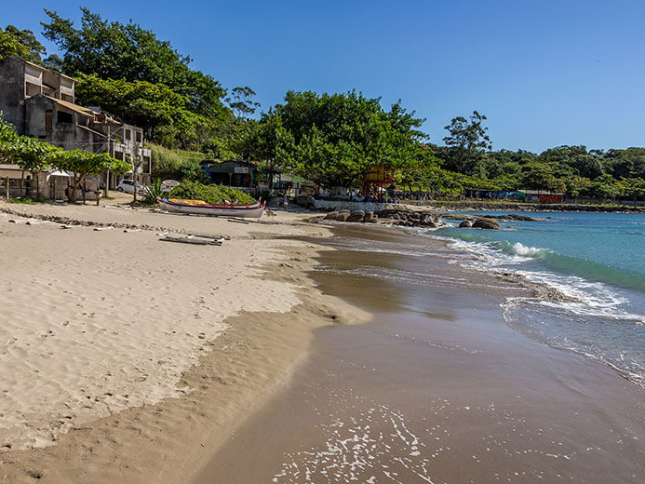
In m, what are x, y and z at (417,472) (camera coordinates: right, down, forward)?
(0.74, 1.81, 3.40)

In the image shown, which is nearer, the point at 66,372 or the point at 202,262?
the point at 66,372

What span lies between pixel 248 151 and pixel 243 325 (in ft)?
149

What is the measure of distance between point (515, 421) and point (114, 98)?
161ft

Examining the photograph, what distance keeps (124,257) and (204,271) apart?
2.29 m

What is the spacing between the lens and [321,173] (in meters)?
46.0

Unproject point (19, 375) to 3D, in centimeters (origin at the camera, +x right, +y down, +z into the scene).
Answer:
(-292, 129, 411)

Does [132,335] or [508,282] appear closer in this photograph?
[132,335]

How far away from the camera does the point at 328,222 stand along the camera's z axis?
34.3 m

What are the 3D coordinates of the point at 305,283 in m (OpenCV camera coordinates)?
(-0.41, 1.01, 10.55)

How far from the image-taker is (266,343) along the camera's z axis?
19.7 ft

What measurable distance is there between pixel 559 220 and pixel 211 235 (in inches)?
2289

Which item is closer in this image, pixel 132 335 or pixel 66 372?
pixel 66 372

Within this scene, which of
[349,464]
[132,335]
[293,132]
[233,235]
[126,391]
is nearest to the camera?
[349,464]

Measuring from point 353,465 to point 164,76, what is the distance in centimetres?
5375

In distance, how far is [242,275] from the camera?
405 inches

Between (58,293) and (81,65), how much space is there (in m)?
52.3

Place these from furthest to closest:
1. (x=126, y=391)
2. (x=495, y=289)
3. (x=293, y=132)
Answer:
(x=293, y=132)
(x=495, y=289)
(x=126, y=391)

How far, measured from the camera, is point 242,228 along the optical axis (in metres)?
23.4

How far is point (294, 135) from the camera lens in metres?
50.8

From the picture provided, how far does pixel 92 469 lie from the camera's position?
3061 mm

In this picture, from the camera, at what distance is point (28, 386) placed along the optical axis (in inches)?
155

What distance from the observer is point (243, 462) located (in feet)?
11.2
